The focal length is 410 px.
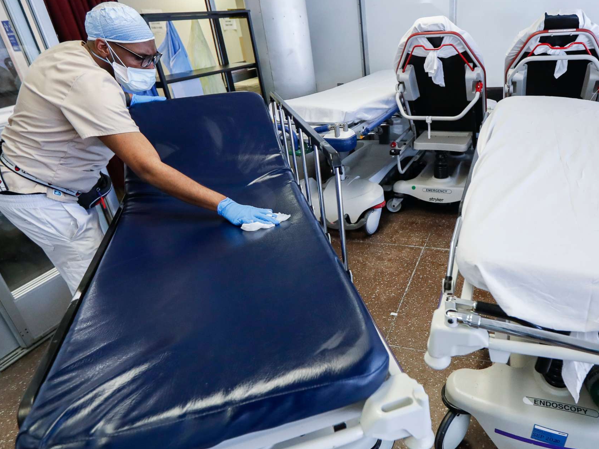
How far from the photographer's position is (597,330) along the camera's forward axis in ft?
2.62

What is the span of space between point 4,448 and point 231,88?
304 cm

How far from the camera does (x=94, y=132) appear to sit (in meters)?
1.51

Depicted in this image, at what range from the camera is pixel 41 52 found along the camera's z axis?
2.47 meters

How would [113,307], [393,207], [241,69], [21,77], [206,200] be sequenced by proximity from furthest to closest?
1. [241,69]
2. [393,207]
3. [21,77]
4. [206,200]
5. [113,307]

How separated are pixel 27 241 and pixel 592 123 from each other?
10.0 feet

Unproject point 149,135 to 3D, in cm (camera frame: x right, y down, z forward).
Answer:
(-71, -42, 218)

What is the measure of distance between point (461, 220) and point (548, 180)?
34 cm

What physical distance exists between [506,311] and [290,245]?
0.73m

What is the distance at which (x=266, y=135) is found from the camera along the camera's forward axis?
221 cm

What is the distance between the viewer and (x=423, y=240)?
8.66 feet

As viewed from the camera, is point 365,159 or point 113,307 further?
point 365,159

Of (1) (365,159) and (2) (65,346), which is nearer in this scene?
(2) (65,346)

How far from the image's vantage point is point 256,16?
3.67 metres

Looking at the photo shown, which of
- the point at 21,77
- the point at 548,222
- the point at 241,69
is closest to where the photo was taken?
the point at 548,222

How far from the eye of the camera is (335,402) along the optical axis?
0.83 m

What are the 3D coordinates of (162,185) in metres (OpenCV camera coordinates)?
(-0.47, -0.13, 1.58)

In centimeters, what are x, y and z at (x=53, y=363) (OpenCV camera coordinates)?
(-57, 33, 105)

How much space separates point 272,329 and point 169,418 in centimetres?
29

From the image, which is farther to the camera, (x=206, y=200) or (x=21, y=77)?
(x=21, y=77)

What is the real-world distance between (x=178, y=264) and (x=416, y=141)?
6.64 ft

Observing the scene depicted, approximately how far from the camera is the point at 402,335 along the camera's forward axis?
1847 millimetres

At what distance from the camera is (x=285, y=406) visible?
0.82 m
